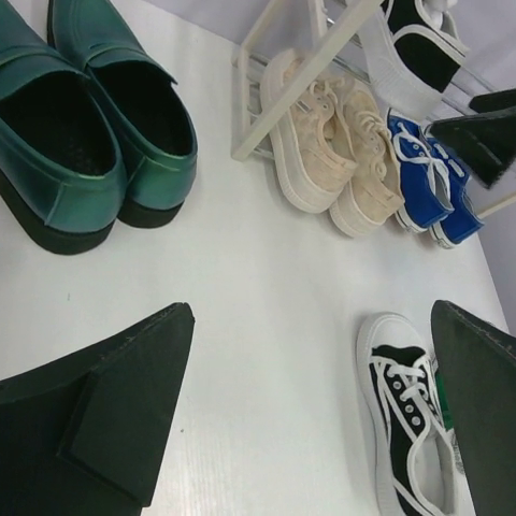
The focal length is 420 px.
the black-and-white sneaker at <415, 53> forward separation from the fingertips along the tool axis - 0.330m.
the black-and-white sneaker at <415, 53> left-right offset relative to the gripper - 0.100m to the right.
the green dress shoe at <30, 118> depth along approach from the jaw tips - 0.223m.
the green dress shoe at <30, 118> left or right of hand - Left.
